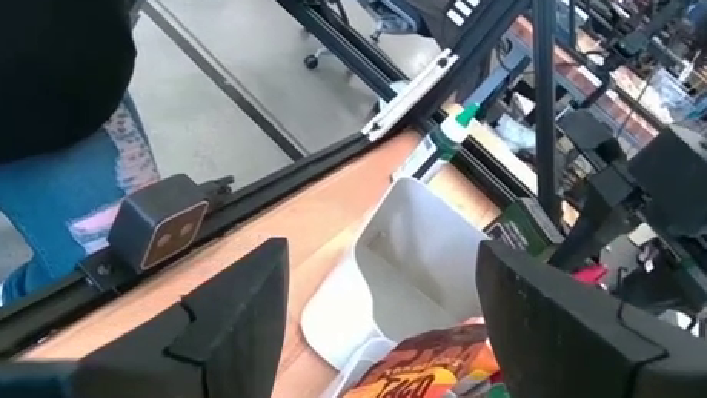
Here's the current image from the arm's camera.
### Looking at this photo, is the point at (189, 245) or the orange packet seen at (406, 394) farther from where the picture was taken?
the point at (189, 245)

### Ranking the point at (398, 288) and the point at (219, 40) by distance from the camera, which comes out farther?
the point at (219, 40)

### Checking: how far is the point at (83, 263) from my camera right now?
28.3cm

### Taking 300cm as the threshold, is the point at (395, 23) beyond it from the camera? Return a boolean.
false

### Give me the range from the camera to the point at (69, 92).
55.7cm

